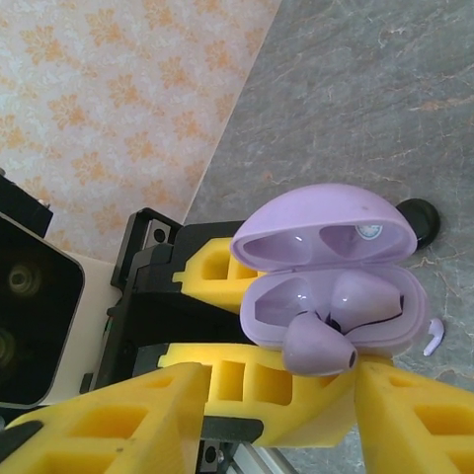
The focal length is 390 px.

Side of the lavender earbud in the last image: right.
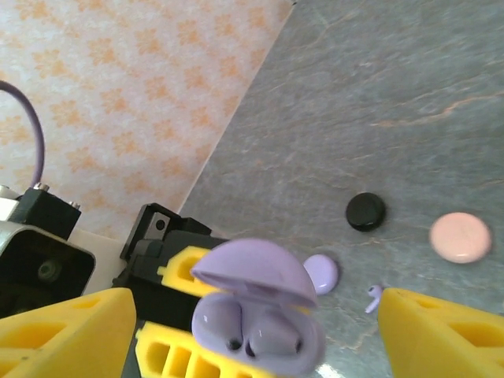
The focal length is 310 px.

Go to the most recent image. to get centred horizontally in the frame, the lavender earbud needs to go left.
